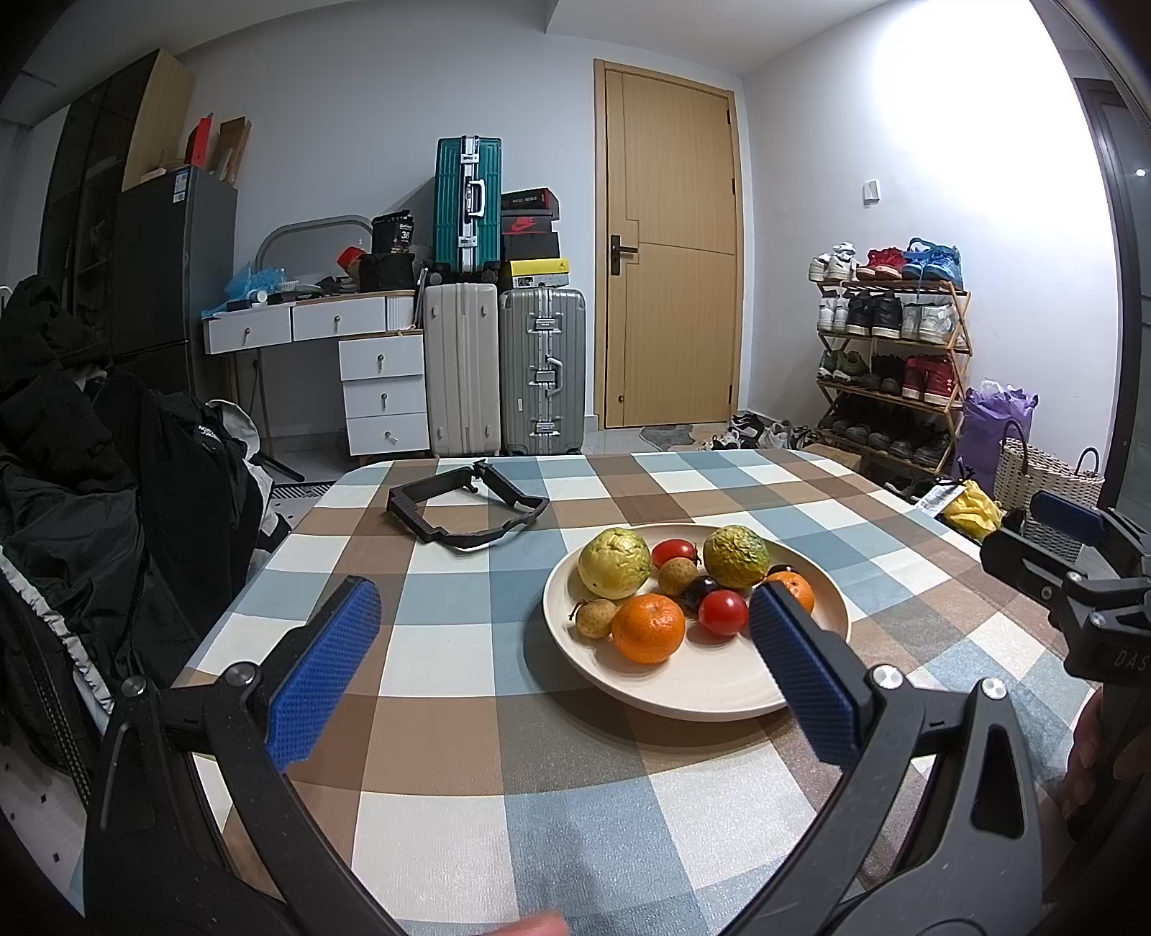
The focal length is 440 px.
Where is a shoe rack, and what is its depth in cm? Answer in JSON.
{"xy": [893, 361], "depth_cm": 161.4}
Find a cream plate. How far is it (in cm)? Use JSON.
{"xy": [720, 692], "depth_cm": 23.1}
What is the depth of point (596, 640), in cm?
28.1
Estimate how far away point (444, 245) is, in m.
1.830
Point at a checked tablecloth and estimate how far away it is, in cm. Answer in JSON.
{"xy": [447, 728], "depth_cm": 20.9}
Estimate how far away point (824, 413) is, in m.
2.339
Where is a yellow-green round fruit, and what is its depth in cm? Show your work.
Position in the image: (613, 562)
Endpoints: (588, 590), (642, 537)
Size in the image = √((642 − 588)² + (590 − 537)²) = 76 px
Real size ≈ 5.6 cm
Distance = focal length × real size ÷ size in the image = 440 × 5.6 ÷ 76 = 32.4 cm
